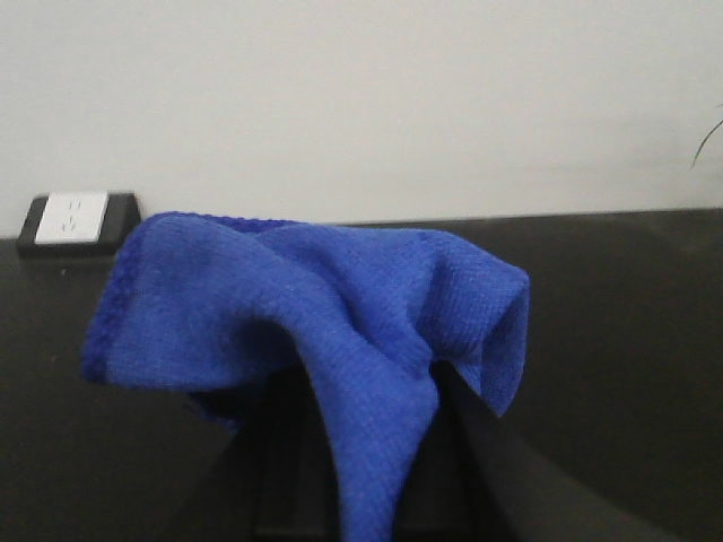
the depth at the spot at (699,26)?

The depth is 74.8 centimeters.

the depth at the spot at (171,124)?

The depth is 78.9 centimeters.

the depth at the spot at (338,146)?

The depth is 81.0 centimeters.

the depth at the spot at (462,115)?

The depth is 79.4 centimeters.

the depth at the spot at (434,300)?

The depth is 11.2 centimeters.

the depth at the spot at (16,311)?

The depth is 66.6 centimeters.

